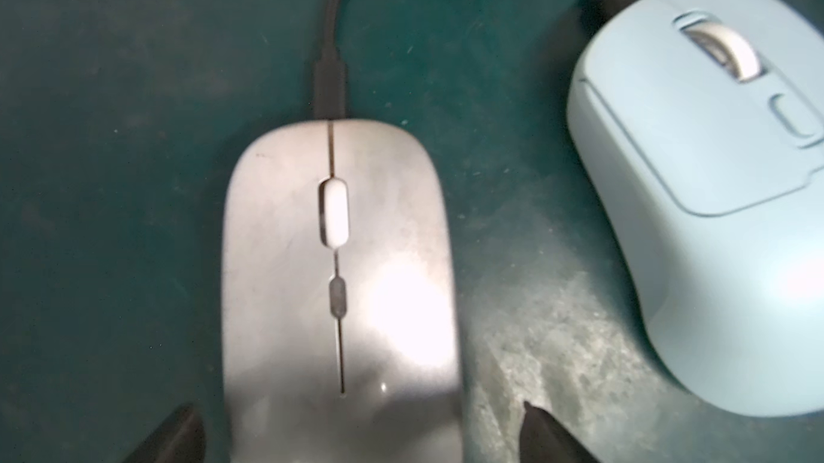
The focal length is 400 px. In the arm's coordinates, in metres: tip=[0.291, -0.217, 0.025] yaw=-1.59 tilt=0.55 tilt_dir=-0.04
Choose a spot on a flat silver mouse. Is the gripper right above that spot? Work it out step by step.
Flat silver mouse: pixel (337, 322)
Where the gripper would land: (360, 432)
Gap right in the image ≈ -0.005 m
Gap up in the image ≈ 0.025 m
Image right, in the arm's axes = (cos(yaw), sin(yaw)) = (cos(-1.59), sin(-1.59)) = (-0.019, -1.000)
Image up, in the arm's axes = (-sin(yaw), cos(yaw)) = (1.000, -0.019)
Move = gap right × image right + gap up × image up = -0.005 × (-0.019, -1.000) + 0.025 × (1.000, -0.019) = (0.025, 0.005) m
Target = tip + move = (0.291, -0.217) + (0.025, 0.005) = (0.316, -0.212) m
Length of the move = √(0.025² + 0.005²) = 0.025 m
Lined up (within 0.02 m)? 0.025 ≥ 0.02, so no
